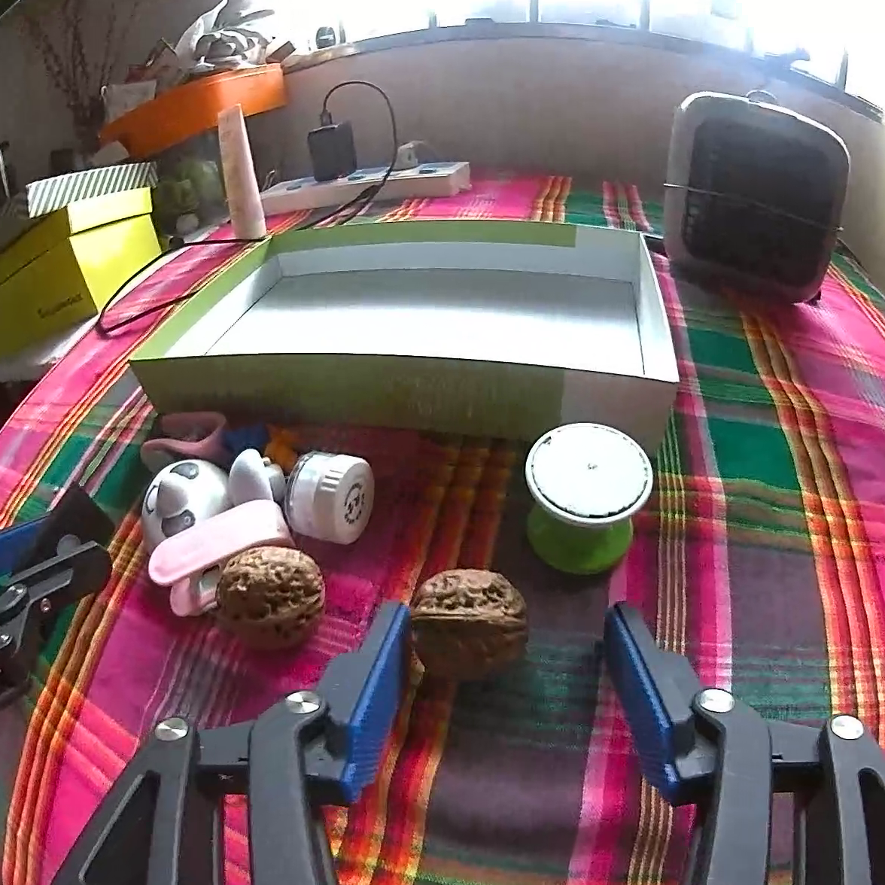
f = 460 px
- Right or left? Which way must the green-and-white spool be moved for it to appear horizontally centred in the photo?
- Left
- Is the gripper opening of 39 millimetres too narrow to fit around the walnut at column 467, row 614? True or false?
- False
- Tell me if the green-and-white spool is up or down from the walnut in this photo.
- Up
- For grasp planning: is the width of the green-and-white spool less than 70 millimetres? True or false?
- True
